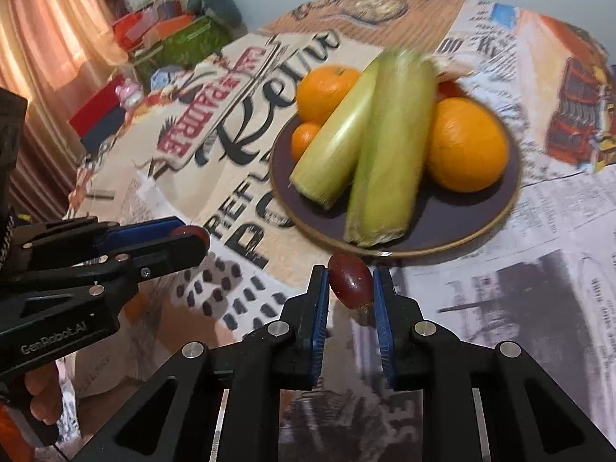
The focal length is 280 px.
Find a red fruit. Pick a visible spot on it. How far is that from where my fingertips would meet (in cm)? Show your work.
Where the fingertips would meet: at (349, 285), depth ≈ 12.9 cm
Red fruit: at (349, 276), depth ≈ 11.6 cm
Ahead = object depth − fingertip depth = 11.6 − 12.9 = -1.3 cm
Right of the fingertips ≈ 0.0 cm
Down from the fingertips ≈ -0.8 cm
Total distance = √(ahead² + right² + down²) = √((-1.3)² + 0.0² + (-0.8)²) = 1.5 cm
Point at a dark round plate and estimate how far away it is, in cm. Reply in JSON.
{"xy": [446, 219], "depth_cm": 16.4}
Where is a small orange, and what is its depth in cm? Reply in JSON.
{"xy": [324, 86], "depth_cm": 19.9}
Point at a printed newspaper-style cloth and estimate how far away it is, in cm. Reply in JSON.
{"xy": [188, 150], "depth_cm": 27.4}
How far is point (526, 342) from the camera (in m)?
0.119
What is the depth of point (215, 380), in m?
0.062
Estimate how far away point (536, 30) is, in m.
0.304
